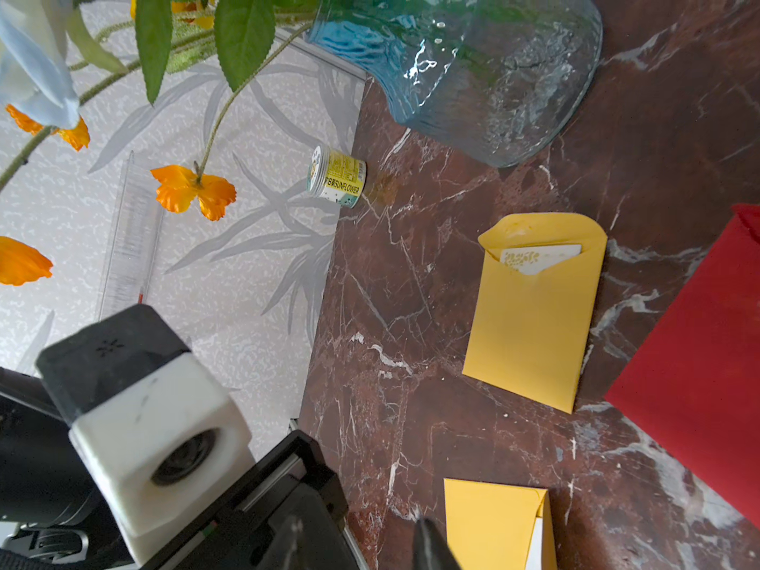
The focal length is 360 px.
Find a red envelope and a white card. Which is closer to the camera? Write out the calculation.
Red envelope: at (748, 383), depth ≈ 16.6 cm
White card: at (530, 258), depth ≈ 28.7 cm
Compare the depths: 16.6 < 28.7
Answer: red envelope
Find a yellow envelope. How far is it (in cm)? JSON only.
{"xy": [534, 312], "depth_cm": 27.7}
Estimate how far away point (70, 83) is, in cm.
13.1
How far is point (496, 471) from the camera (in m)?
0.291
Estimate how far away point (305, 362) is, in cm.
82.8
